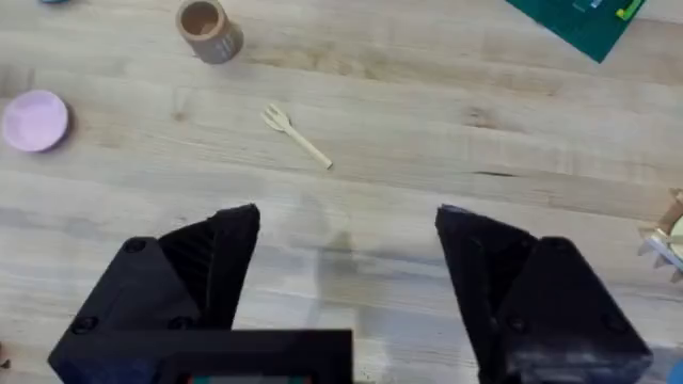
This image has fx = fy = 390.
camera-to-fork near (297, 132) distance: 492 mm
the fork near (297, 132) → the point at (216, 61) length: 142 mm
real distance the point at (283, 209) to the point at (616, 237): 411 mm
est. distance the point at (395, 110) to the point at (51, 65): 452 mm
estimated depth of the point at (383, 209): 482 mm
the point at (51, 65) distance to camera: 508 mm
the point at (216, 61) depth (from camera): 503 mm
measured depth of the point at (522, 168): 492 mm
